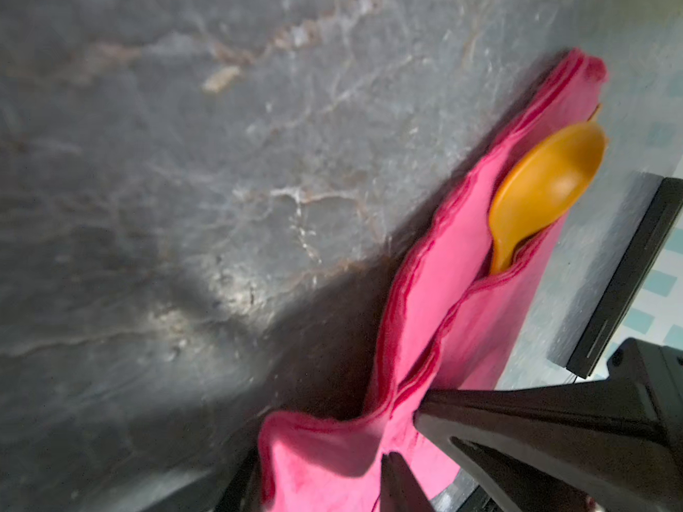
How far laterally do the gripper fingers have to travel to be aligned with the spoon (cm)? 8.0 centimetres to the right
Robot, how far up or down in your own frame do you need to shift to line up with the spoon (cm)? 6.1 centimetres up
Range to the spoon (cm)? 12.0 centimetres
